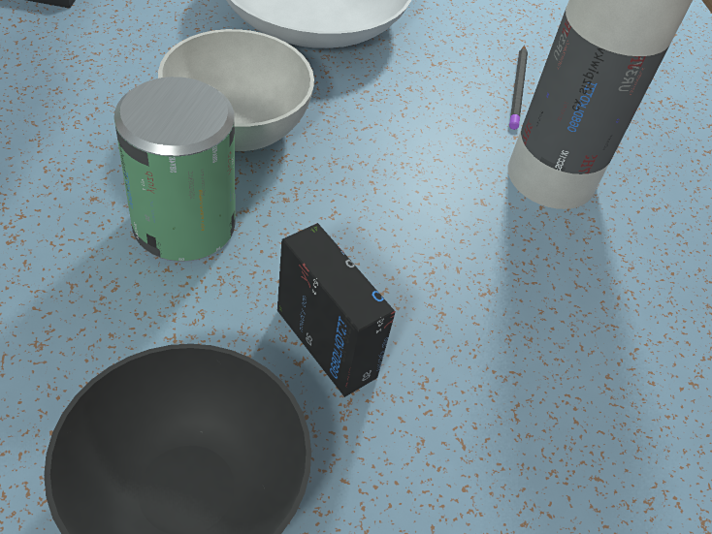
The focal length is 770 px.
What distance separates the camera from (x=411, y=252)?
58.2 cm

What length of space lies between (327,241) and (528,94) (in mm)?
336

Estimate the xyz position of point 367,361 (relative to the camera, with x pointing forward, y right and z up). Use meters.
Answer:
(0.477, 0.007, -0.058)

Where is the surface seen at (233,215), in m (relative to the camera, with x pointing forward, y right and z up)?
(0.554, -0.088, 0.037)

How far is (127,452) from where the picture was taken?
0.449 metres

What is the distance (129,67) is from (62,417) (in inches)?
14.57

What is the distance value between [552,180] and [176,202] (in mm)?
294

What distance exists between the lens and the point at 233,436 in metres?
0.463

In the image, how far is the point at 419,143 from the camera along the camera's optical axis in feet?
2.166

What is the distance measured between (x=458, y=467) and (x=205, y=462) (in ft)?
0.505

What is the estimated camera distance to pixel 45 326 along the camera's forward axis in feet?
1.658

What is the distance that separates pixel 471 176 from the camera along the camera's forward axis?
642 mm

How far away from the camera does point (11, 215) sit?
55.9 centimetres

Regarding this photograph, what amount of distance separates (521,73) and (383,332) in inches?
14.69

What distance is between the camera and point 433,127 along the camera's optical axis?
676mm

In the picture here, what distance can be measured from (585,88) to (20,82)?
45.5cm

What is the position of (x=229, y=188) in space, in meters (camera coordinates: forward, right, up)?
(0.524, -0.086, 0.053)

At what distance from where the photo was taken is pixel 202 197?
50.3 cm
